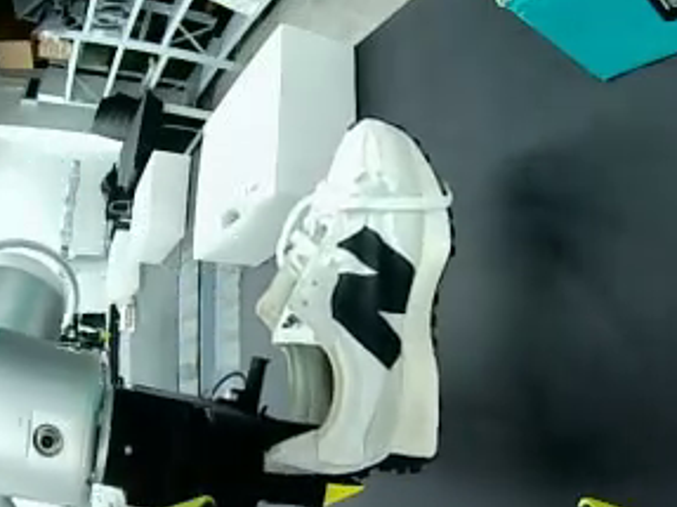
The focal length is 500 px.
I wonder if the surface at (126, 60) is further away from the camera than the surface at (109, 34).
Yes

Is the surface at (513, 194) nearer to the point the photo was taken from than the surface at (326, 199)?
No

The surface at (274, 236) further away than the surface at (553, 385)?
Yes

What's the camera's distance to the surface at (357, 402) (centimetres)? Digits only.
32.3

